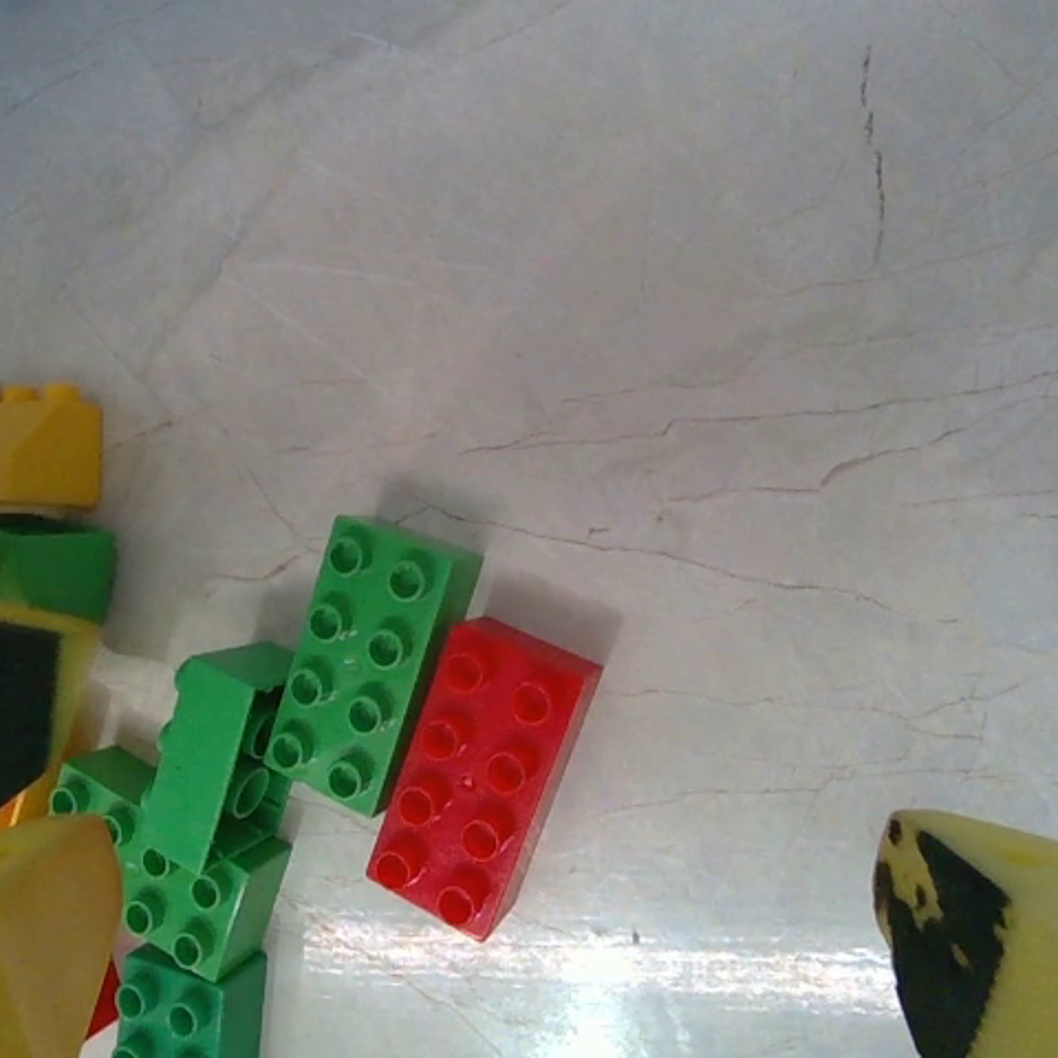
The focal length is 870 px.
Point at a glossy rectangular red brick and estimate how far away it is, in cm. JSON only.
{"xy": [508, 699], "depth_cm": 18.5}
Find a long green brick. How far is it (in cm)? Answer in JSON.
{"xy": [391, 585], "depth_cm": 19.3}
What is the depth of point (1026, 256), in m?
0.17
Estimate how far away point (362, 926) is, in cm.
21.9
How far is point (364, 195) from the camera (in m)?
0.22
